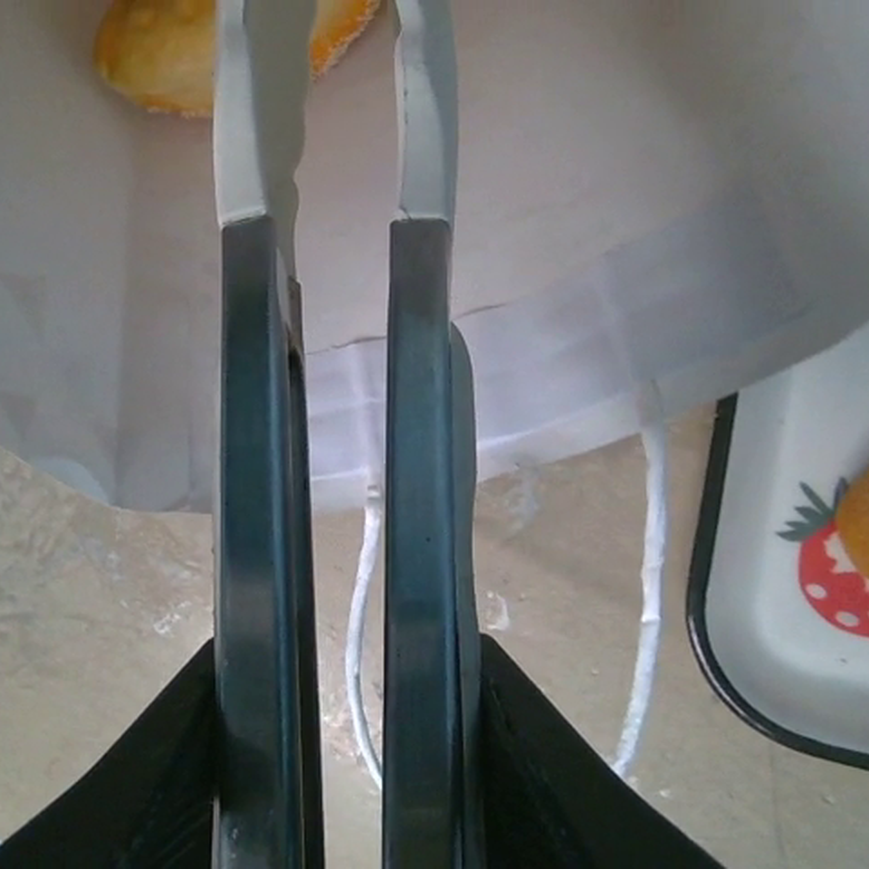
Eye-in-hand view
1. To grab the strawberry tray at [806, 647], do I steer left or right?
Right, no doubt.
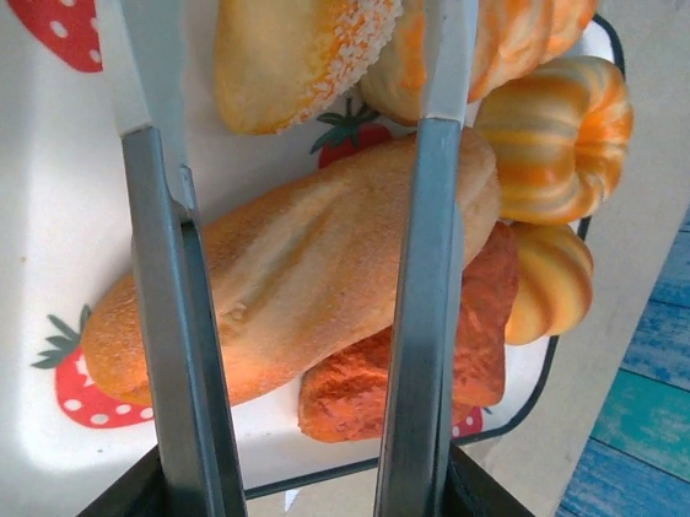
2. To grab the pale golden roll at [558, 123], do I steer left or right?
Right, no doubt.
